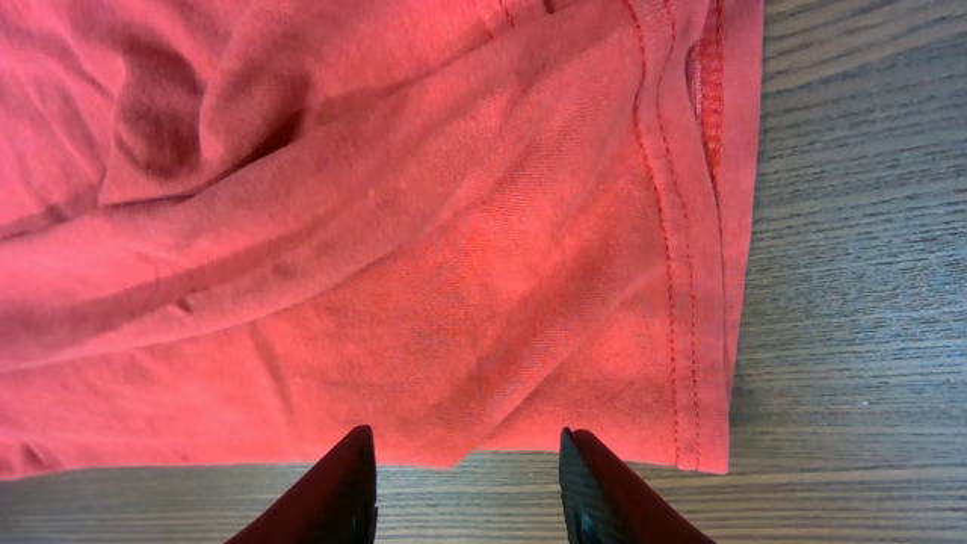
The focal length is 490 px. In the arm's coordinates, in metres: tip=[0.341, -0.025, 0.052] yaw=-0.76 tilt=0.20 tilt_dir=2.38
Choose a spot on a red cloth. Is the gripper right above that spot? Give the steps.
Red cloth: at (378, 212)
Where the gripper would land: (519, 301)
Gap right in the image ≈ -0.042 m
Gap up in the image ≈ 0.026 m
Image right, in the arm's axes = (cos(yaw), sin(yaw)) = (cos(-0.76), sin(-0.76)) = (0.725, -0.689)
Image up, in the arm's axes = (-sin(yaw), cos(yaw)) = (0.689, 0.725)
Move = gap right × image right + gap up × image up = -0.042 × (0.725, -0.689) + 0.026 × (0.689, 0.725) = (-0.013, 0.048) m
Target = tip + move = (0.341, -0.025) + (-0.013, 0.048) = (0.328, 0.023) m
Length of the move = √((-0.013)² + 0.048²) = 0.050 m
Lined up (within 0.02 m)? 0.050 ≥ 0.02, so no
